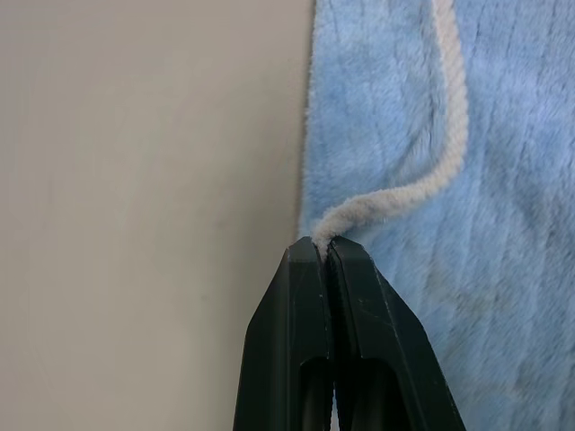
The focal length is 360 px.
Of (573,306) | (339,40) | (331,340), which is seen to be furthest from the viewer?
(339,40)

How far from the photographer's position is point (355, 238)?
10.2cm

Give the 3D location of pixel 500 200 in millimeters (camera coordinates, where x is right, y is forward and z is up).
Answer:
(63, 103, 5)

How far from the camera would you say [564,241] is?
96 millimetres

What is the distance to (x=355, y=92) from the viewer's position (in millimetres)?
125

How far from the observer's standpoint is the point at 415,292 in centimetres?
10.4

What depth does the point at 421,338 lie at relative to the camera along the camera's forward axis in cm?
6.3

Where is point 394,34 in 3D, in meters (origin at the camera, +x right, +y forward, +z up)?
(0.038, 0.123, 0.064)

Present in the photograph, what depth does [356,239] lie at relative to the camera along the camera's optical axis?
10.3cm

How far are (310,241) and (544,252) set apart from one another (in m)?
0.068

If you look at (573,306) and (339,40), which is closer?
(573,306)

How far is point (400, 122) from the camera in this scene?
11.7cm

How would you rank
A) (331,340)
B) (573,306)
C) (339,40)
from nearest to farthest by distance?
1. (331,340)
2. (573,306)
3. (339,40)

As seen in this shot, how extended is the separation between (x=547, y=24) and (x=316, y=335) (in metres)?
0.119

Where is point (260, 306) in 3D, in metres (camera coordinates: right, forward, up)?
(-0.005, 0.070, -0.018)

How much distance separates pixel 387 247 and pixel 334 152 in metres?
0.039

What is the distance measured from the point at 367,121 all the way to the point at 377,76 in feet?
0.054

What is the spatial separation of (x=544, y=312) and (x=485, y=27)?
3.51 inches

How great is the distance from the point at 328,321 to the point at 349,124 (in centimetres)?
8.1

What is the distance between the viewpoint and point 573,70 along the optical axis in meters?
0.103

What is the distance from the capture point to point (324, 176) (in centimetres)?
12.2

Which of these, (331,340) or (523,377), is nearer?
(331,340)
